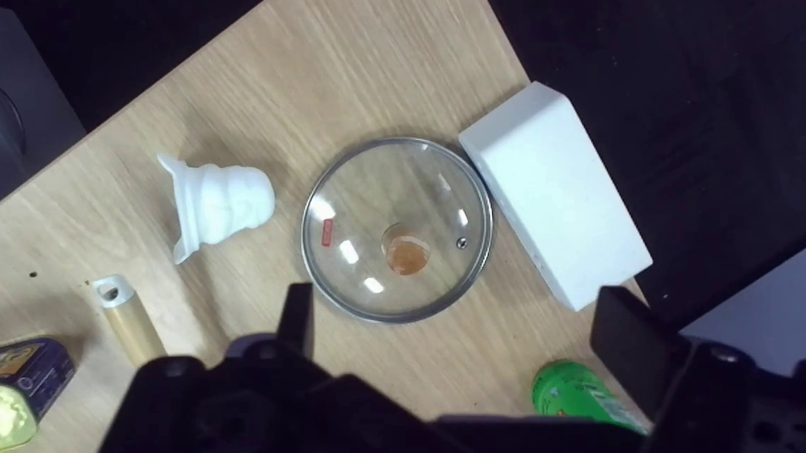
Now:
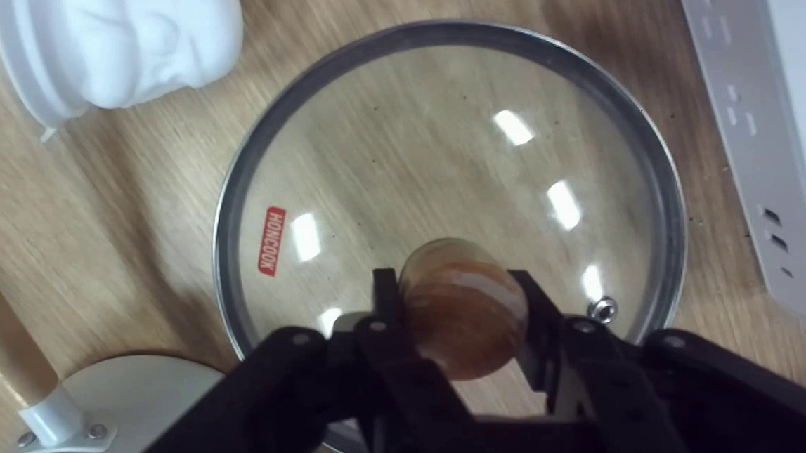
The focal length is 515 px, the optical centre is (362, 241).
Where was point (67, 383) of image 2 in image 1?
hidden
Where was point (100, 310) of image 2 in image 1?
hidden
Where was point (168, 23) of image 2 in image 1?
[246, 204]
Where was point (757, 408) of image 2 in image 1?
on the gripper
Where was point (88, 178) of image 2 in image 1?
[183, 280]
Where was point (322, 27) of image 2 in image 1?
[309, 189]
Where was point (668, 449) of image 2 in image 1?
on the gripper
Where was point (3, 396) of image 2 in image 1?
hidden
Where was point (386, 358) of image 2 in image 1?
on the gripper
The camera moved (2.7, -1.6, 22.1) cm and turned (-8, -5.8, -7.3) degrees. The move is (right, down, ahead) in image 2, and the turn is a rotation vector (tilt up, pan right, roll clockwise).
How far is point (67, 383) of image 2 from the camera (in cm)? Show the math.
Match in image 1: hidden, so can't triangulate
Depth ≈ 30.2 cm
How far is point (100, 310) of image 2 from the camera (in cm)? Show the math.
Match in image 1: hidden, so can't triangulate
Depth ≈ 30.6 cm
